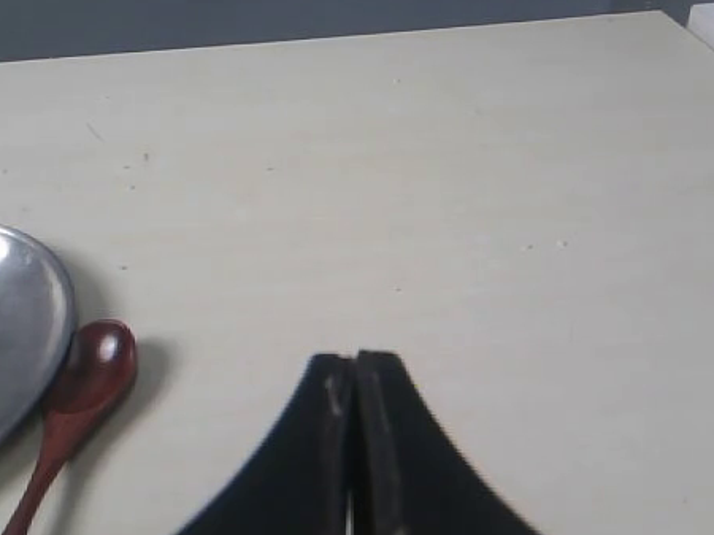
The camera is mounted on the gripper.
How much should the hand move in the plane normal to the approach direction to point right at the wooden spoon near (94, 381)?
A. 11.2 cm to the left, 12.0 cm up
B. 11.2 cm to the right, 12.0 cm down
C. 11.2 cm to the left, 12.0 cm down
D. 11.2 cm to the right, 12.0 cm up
C
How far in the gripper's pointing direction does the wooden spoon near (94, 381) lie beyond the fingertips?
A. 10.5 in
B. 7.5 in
B
